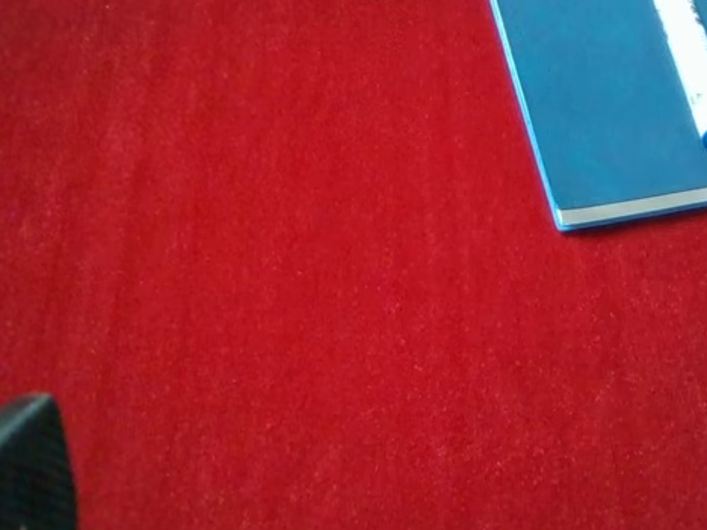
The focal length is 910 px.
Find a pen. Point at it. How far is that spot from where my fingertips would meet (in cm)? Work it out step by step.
Where the fingertips would meet: pixel (440, 449), depth ≈ 12.4 cm
Pen: pixel (682, 24), depth ≈ 39.9 cm
Ahead = object depth − fingertip depth = 39.9 − 12.4 = 27.5 cm
Right of the fingertips ≈ 11.2 cm
Down from the fingertips ≈ -11.7 cm
Distance = √(ahead² + right² + down²) = √(27.5² + 11.2² + (-11.7)²) = 31.9 cm
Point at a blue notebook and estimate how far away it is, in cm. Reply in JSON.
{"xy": [589, 101], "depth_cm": 40.1}
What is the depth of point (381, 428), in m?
0.350
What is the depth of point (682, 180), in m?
0.380
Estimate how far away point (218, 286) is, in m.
0.384
